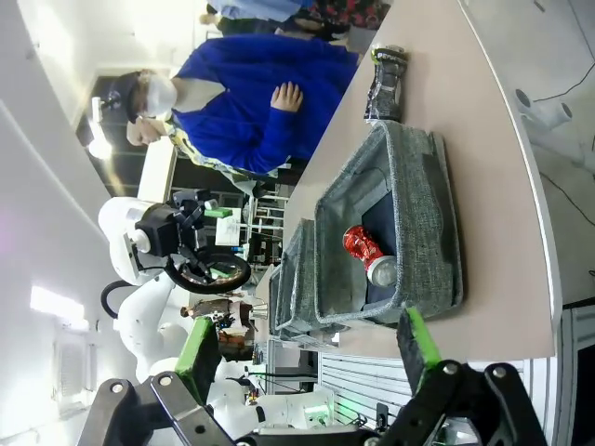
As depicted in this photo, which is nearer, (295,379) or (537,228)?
(537,228)

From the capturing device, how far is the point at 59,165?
2.357 metres

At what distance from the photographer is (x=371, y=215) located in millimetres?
561

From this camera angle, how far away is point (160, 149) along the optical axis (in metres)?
4.896

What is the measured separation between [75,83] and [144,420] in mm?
4591

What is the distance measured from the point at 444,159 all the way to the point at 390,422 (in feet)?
2.005

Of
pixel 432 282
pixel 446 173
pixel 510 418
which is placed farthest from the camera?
pixel 446 173

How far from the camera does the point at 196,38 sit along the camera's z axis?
3712 mm

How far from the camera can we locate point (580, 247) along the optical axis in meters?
0.822

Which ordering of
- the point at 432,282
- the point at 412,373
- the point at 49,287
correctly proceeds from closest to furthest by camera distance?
the point at 412,373
the point at 432,282
the point at 49,287

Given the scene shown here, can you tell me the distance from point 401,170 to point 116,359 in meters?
4.423

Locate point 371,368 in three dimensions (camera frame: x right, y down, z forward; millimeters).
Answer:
(191, 360, 818)

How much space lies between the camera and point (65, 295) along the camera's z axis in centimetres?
252.7

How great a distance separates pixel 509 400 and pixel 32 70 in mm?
2761

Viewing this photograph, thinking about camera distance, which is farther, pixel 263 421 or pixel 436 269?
pixel 263 421

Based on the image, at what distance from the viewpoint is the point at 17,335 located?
1.686 m

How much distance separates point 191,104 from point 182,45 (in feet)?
11.719

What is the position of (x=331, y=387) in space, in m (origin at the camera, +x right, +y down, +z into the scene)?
(0.113, 0.535, 1.061)

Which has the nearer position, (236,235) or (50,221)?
(50,221)

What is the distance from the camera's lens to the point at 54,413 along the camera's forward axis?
1966 mm

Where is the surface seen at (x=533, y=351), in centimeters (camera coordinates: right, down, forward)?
(20.1, 10.4, 22.7)

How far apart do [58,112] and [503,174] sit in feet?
9.968

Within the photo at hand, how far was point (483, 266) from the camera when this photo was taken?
0.999 ft
